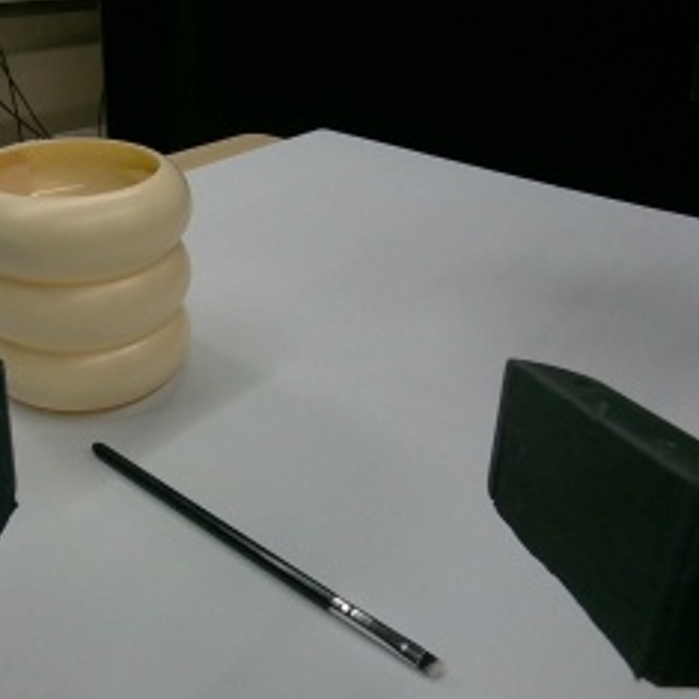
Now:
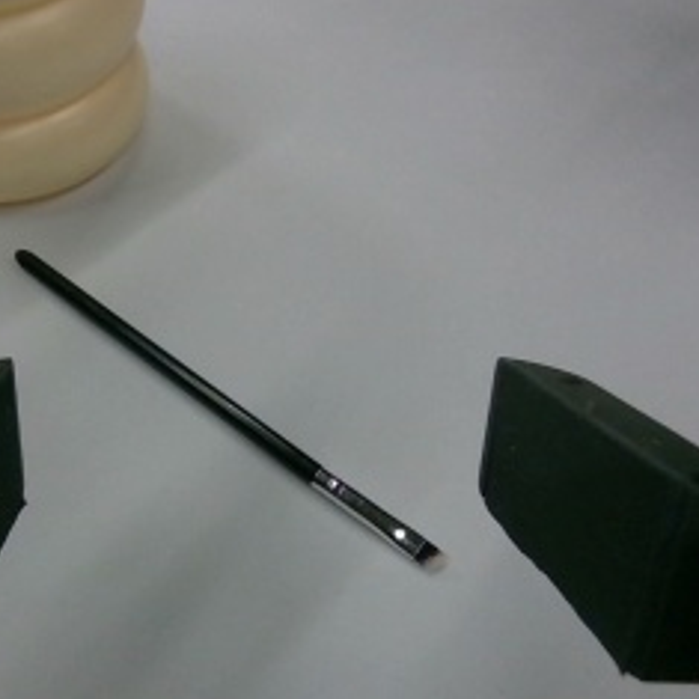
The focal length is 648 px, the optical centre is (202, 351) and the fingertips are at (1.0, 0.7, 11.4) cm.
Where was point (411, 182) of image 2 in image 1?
[395, 395]
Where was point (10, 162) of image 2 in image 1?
[88, 379]
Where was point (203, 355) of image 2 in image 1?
[238, 516]
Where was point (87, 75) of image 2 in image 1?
[148, 324]
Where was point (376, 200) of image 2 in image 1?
[368, 407]
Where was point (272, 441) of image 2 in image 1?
[296, 577]
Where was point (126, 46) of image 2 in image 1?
[176, 307]
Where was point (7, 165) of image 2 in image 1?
[86, 381]
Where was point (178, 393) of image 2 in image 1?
[218, 543]
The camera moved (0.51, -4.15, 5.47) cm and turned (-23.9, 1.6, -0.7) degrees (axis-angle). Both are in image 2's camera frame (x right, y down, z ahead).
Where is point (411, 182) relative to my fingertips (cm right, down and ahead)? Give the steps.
Match in image 1: (395, 395)
Lens distortion: small
Corrected for the turn = (395, 395) rotated by (23.9, -1.6, 0.7) degrees = (387, 118)
Parallax in y = 118 - 182 = -64 px
Pixels from centre = 118 - 351 = -233 px
Depth = (focal length × move down - pixels from centre × move ahead) / parallax = (648 × (-4.15) - (-233) × 5.47) / (-64) = (-2689.2 - (-1274.51)) / (-64) = -1414.69 / (-64) = 22.1 cm
Right of the camera = (x - centre x) × depth / focal length = (411 - 202) × 22.1 / 648 = 7.1 cm
Down from the camera = (y - centre y) × depth / focal length = (182 - 351) × 22.1 / 648 = -5.8 cm
From the fingertips = (right, down, depth) - fingertips = (7.1, -5.8, 22.1) - (1.0, 0.7, 11.4) = (6.1, -6.5, 10.7) cm
Would closing now pinch that exact spot? no
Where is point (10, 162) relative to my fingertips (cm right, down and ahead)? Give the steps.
Match in image 1: (88, 379)
Lens distortion: small
Corrected for the turn = (88, 379) rotated by (23.9, -1.6, 0.7) degrees = (61, 94)
Parallax in y = 94 - 162 = -68 px
Pixels from centre = 94 - 351 = -257 px
Depth = (focal length × move down - pixels from centre × move ahead) / parallax = (648 × (-4.15) - (-257) × 5.47) / (-68) = (-2689.2 - (-1405.79)) / (-68) = -1283.41 / (-68) = 18.9 cm
Right of the camera = (x - centre x) × depth / focal length = (10 - 202) × 18.9 / 648 = -5.6 cm
Down from the camera = (y - centre y) × depth / focal length = (162 - 351) × 18.9 / 648 = -5.5 cm
From the fingertips = (right, down, depth) - fingertips = (-5.6, -5.5, 18.9) - (1.0, 0.7, 11.4) = (-6.6, -6.2, 7.5) cm
Would closing now pinch that exact spot? no
